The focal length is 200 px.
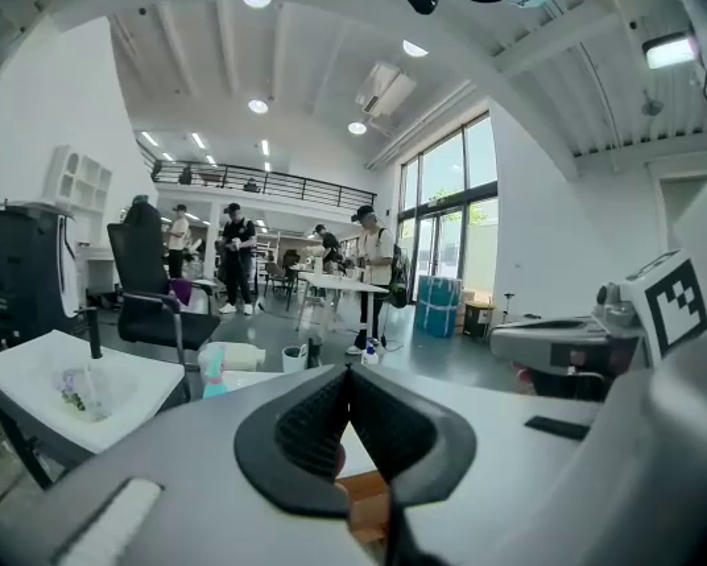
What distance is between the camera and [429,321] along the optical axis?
2900 mm

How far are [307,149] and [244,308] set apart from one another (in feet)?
17.291

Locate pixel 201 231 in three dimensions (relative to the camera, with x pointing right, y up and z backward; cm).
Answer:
(-513.7, 166.6, -551.5)

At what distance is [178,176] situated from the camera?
4.156m

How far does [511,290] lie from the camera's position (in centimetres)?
253.7

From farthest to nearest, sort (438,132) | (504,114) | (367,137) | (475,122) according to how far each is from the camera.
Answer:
(367,137) → (438,132) → (475,122) → (504,114)

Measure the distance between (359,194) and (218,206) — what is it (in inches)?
169.14

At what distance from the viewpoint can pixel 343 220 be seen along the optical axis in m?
5.877

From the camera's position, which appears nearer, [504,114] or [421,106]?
[504,114]

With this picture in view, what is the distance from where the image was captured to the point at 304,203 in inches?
208.48

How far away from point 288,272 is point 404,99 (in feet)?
15.451

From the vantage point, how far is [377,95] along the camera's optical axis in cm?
310.3

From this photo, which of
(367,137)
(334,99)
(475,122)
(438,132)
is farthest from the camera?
(367,137)

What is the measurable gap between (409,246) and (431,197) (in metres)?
1.388

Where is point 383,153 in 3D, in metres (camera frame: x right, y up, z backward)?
(0.901, 3.738, -5.067)

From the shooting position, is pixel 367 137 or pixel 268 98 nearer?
pixel 268 98

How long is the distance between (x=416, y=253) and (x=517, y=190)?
2828mm

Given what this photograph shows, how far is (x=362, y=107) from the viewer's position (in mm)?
4368

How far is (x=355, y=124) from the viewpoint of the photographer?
4.245m

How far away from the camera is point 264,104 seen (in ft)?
11.234

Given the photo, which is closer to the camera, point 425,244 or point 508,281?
point 508,281

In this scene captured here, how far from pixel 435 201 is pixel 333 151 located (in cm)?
372.9

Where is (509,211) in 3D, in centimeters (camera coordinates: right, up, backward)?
(240.5, 103.8, -250.1)
